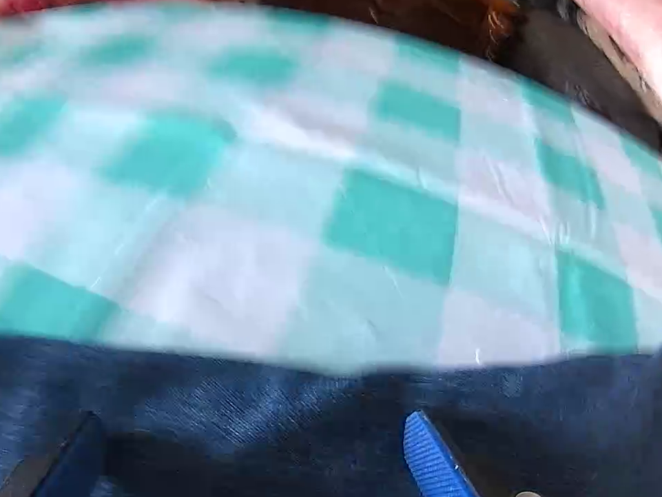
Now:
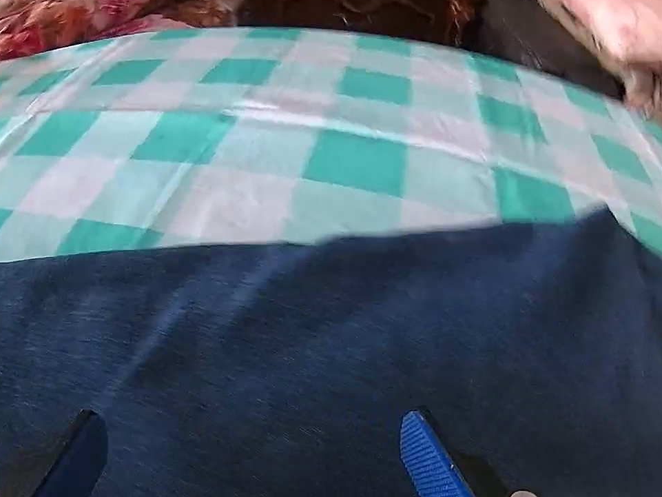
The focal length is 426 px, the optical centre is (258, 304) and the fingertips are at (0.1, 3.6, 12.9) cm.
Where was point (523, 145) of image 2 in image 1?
[585, 217]
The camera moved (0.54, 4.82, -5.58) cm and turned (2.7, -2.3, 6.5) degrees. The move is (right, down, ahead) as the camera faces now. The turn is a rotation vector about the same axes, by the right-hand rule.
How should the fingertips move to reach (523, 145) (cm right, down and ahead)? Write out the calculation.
Match in image 1: (585, 217)
Lens distortion: too large to triangulate
Depth ≈ 24.2 cm
Right of the camera ≈ 18.7 cm
Down from the camera ≈ -11.1 cm
Offset = (right, down, depth) - fingertips = (18.7, -11.1, 24.2) - (0.1, 3.6, 12.9) = (18.6, -14.7, 11.3) cm
Between the fingers? no
